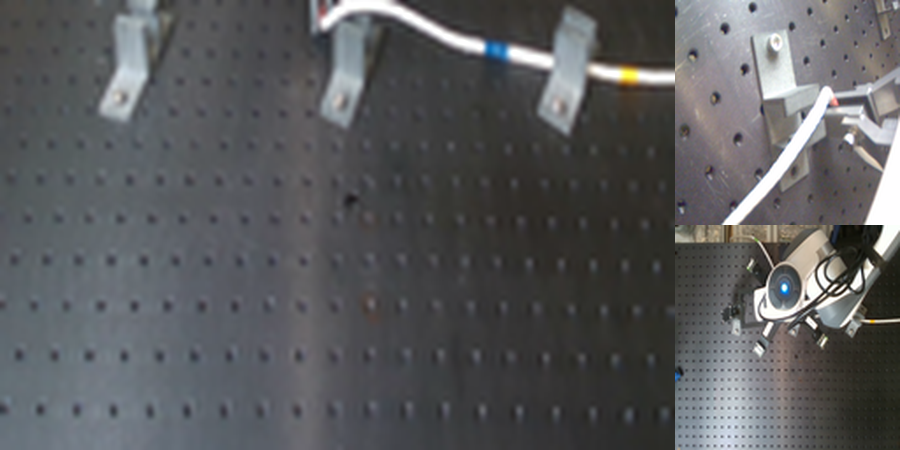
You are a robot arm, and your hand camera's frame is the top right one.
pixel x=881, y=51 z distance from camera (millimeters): 228
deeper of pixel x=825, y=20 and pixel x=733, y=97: pixel x=825, y=20
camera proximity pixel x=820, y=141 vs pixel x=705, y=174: pixel x=705, y=174
